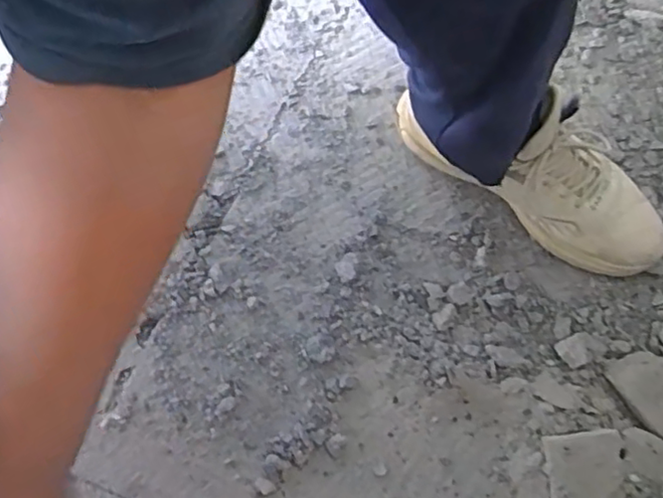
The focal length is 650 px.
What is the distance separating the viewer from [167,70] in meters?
0.26

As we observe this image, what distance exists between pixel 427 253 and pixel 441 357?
0.343ft

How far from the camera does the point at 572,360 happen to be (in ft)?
1.96

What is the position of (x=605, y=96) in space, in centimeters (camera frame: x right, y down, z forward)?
(29.9, -16.6, 70.7)

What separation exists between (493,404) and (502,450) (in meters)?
0.04

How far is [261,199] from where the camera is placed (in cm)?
66.0

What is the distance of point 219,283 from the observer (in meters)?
0.63

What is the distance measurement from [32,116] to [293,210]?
1.274 feet

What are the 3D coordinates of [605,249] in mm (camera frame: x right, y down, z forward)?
(254, 1, 605)

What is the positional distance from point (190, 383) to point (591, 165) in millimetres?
416

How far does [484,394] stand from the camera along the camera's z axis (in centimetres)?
59.5

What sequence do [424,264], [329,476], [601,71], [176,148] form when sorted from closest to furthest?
[176,148] → [329,476] → [424,264] → [601,71]

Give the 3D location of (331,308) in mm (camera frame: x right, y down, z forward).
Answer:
(0, 57, 624)

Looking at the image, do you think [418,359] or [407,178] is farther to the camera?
[407,178]

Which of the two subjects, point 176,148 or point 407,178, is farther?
point 407,178

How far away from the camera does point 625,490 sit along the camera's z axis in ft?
1.82

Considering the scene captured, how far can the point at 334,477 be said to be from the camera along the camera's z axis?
0.58 metres

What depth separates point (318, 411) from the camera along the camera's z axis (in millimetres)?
593

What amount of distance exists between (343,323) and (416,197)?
0.15 meters

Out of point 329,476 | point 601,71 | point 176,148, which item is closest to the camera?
point 176,148

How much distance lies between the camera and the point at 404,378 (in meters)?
0.60

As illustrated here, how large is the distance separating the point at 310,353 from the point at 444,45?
32.4 centimetres

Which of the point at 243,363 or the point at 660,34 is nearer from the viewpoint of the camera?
the point at 243,363
